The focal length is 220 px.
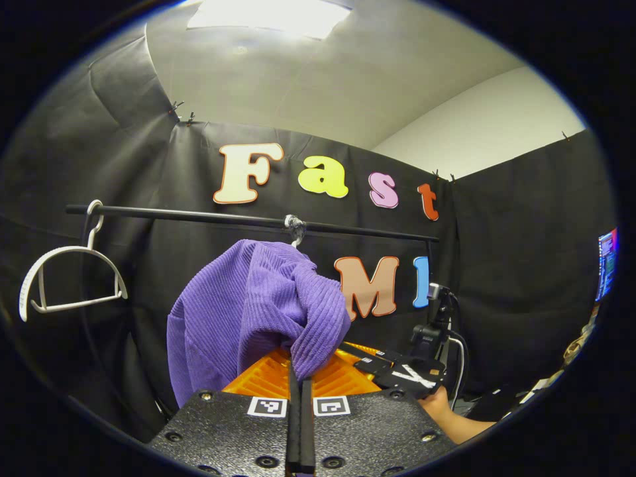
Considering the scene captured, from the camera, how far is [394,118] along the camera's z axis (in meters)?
1.786

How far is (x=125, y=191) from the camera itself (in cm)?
40.2

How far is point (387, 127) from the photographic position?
1.942 meters

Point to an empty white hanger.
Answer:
[69, 279]

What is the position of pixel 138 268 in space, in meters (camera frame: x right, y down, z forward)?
(-0.541, 0.103, 0.466)

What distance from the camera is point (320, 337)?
10.4cm

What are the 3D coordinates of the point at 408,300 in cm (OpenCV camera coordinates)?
(39.5, 30.0, 82.0)

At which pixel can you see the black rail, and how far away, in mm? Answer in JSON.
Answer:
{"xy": [175, 214], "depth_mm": 261}

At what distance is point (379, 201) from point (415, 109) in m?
1.643

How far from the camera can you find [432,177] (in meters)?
1.171

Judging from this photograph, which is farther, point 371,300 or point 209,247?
point 371,300

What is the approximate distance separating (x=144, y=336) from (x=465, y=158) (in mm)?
2103

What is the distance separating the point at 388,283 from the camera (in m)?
0.791

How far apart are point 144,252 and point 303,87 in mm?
1930

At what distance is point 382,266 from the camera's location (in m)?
0.792

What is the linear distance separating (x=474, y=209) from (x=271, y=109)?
6.515 feet

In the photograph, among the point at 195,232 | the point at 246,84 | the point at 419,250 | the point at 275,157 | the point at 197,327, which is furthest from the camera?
the point at 246,84

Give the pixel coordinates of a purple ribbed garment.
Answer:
(248, 305)

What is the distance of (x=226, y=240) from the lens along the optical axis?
0.649 meters

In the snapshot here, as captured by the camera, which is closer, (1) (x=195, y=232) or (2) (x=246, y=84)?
(1) (x=195, y=232)

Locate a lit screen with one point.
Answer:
(606, 262)
